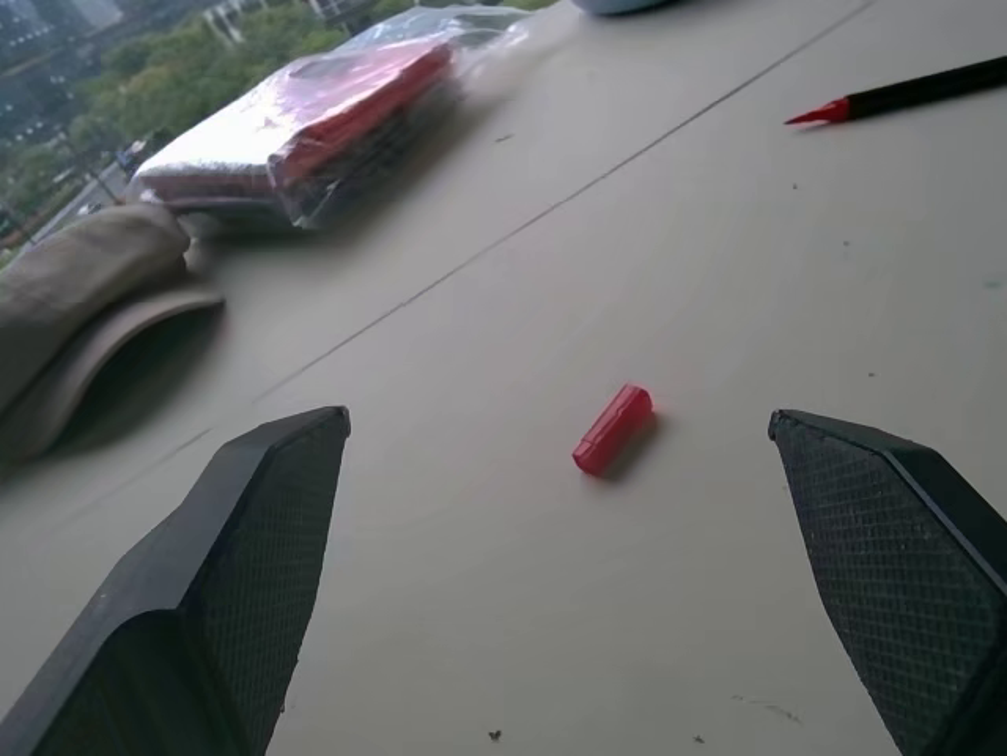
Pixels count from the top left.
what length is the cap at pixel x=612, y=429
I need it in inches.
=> about 1.2 in
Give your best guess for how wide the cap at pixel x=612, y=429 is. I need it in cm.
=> about 1.3 cm
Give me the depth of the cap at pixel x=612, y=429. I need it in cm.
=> about 18.6 cm
